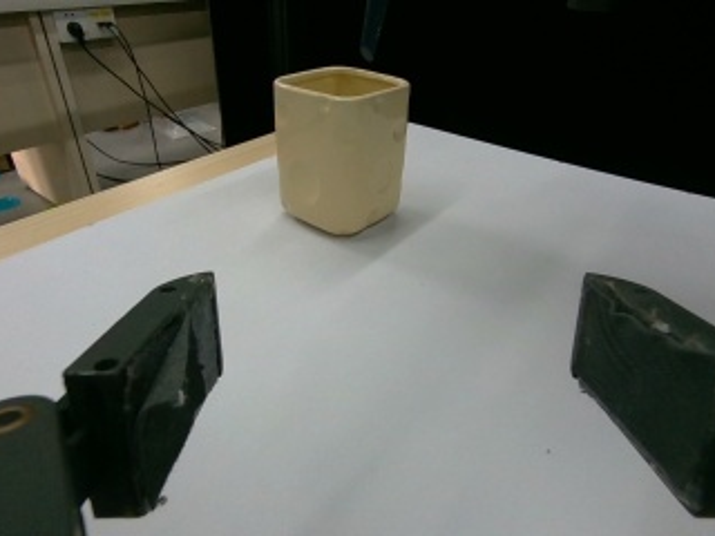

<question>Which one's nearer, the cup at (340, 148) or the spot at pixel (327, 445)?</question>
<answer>The spot at pixel (327, 445).</answer>
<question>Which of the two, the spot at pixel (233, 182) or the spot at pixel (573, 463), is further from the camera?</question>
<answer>The spot at pixel (233, 182).</answer>
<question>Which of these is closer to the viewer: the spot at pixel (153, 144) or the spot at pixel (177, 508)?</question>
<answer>The spot at pixel (177, 508).</answer>
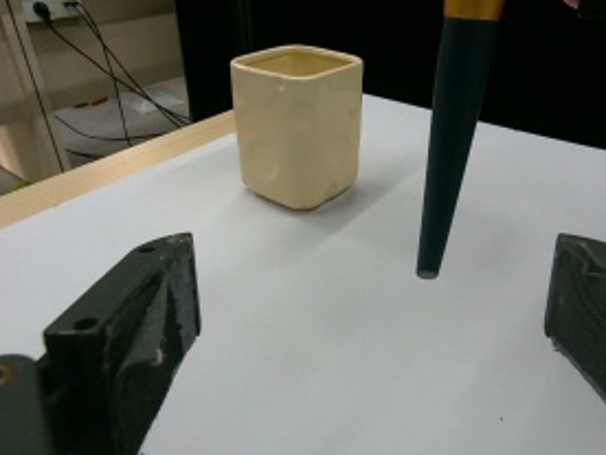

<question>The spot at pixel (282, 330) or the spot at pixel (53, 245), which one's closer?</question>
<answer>The spot at pixel (282, 330).</answer>
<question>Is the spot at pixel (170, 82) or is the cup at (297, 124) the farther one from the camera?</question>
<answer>The spot at pixel (170, 82).</answer>
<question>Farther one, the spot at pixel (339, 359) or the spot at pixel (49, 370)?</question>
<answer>The spot at pixel (339, 359).</answer>
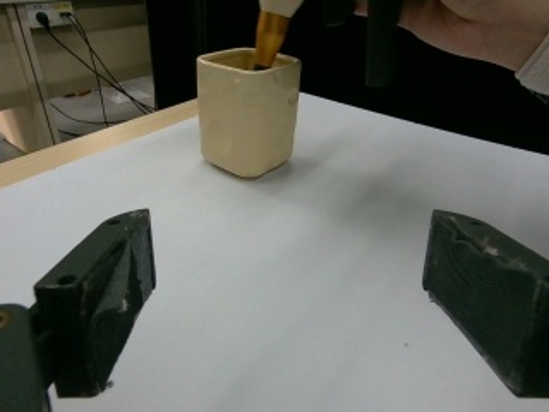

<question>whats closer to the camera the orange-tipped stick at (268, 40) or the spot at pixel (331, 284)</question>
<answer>The spot at pixel (331, 284).</answer>
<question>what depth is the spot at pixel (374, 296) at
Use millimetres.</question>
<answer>269 mm.</answer>
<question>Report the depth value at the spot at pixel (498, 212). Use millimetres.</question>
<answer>375 mm.</answer>
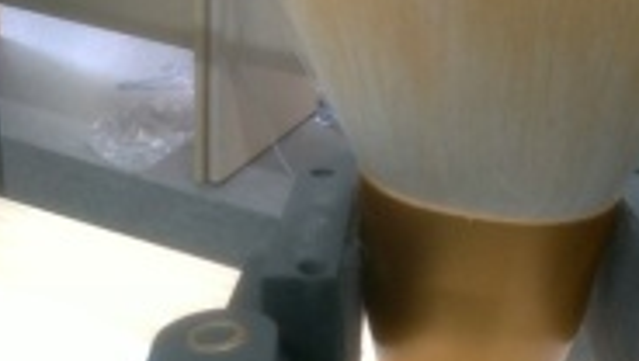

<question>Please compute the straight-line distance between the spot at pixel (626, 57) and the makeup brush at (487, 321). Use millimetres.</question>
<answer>34 mm.</answer>
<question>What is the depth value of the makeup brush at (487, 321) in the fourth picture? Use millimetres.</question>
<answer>86 mm.</answer>
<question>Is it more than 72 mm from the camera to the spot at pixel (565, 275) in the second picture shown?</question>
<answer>Yes.</answer>
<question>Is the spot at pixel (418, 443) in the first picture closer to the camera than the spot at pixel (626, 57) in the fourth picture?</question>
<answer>No.</answer>
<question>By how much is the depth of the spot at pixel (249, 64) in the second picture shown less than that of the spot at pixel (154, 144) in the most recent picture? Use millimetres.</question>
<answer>1672 mm.</answer>
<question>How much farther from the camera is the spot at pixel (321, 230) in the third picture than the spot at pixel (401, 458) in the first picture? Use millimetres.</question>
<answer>101 mm.</answer>
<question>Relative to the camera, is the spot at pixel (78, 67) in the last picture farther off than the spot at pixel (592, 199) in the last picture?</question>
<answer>Yes.</answer>
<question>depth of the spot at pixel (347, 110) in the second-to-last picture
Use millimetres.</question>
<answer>592 mm.</answer>
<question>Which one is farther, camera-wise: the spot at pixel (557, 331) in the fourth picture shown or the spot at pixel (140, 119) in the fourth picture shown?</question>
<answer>The spot at pixel (140, 119) in the fourth picture shown.</answer>
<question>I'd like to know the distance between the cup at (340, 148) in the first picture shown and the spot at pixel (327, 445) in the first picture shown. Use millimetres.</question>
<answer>203 mm.</answer>
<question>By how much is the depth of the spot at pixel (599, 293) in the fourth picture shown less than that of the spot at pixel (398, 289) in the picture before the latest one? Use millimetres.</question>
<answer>185 mm.</answer>
